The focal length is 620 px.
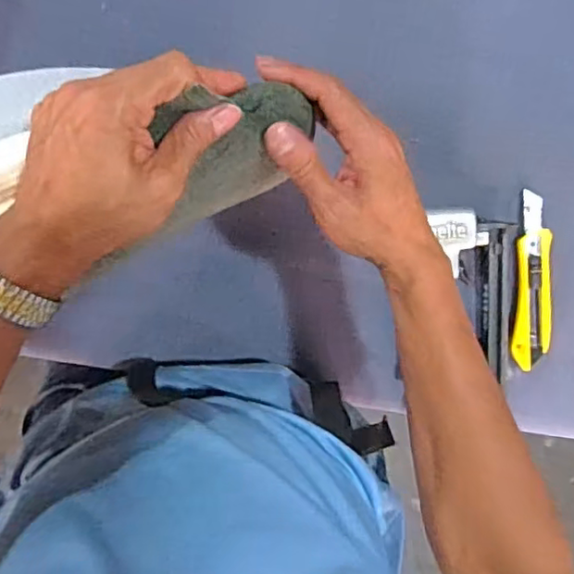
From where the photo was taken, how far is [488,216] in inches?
23.02

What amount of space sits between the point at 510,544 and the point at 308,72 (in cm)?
31.3

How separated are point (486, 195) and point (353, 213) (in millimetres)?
275

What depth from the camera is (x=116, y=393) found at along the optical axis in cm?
55.2

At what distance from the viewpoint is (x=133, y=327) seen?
60.0 centimetres

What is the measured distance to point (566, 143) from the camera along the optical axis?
579 mm

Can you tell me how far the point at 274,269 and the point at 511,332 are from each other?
0.24m

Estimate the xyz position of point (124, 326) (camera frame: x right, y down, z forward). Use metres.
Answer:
(-0.142, 0.034, 0.596)

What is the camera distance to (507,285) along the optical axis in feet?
1.91

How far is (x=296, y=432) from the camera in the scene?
0.46 m

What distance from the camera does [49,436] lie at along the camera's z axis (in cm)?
53.7

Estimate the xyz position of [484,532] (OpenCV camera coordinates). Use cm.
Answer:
(12.4, 15.0, 37.2)

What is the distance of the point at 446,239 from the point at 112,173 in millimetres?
337

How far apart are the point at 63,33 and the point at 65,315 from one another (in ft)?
0.80

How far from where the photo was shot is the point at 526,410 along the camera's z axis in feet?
2.05

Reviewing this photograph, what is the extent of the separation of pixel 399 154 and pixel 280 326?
275mm

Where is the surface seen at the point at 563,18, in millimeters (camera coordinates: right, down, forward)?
(275, -267, 566)

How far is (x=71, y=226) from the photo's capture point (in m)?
0.31
